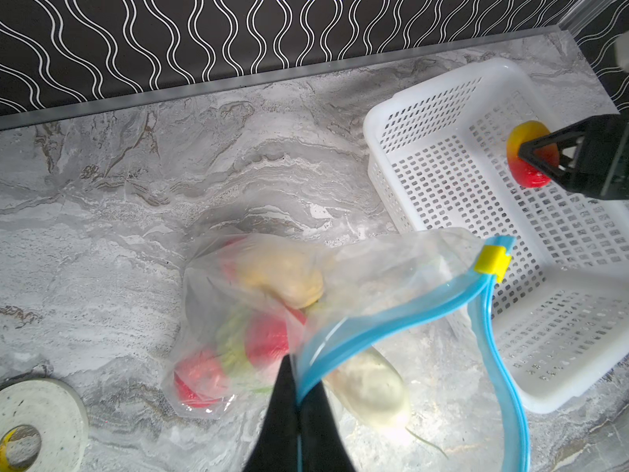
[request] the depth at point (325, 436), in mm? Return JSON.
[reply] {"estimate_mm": 64}
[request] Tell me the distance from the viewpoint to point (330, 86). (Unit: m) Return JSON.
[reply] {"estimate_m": 0.438}
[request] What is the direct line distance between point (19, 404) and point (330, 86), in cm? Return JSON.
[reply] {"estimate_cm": 55.7}
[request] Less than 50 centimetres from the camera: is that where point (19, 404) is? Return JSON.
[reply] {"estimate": true}
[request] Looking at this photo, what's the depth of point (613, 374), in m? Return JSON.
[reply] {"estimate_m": 0.413}
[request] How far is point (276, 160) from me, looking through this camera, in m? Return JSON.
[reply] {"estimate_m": 0.394}
